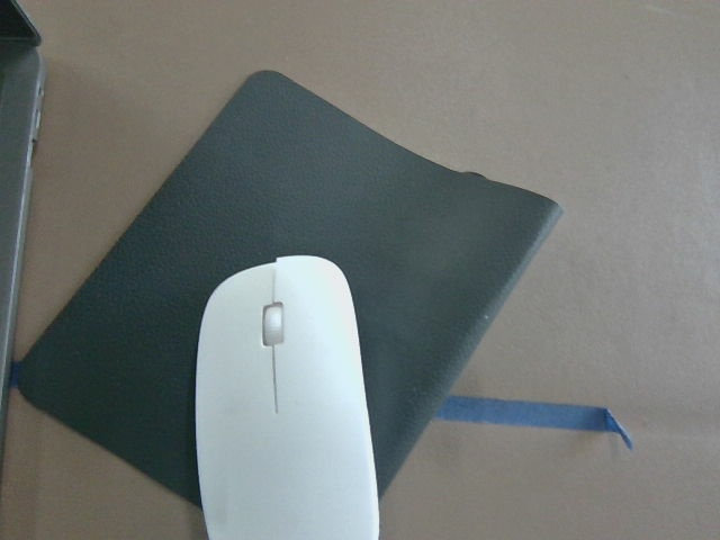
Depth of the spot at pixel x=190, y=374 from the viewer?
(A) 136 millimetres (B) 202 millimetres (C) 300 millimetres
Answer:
B
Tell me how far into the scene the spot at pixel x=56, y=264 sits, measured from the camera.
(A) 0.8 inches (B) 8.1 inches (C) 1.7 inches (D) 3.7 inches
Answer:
B
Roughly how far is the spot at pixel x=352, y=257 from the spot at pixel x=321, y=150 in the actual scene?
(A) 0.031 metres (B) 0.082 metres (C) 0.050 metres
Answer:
C
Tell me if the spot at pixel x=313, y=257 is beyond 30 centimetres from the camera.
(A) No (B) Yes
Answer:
A
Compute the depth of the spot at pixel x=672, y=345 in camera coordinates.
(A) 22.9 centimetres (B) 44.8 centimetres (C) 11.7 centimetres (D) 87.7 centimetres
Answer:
A
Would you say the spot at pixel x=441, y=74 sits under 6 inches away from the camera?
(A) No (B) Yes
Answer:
A
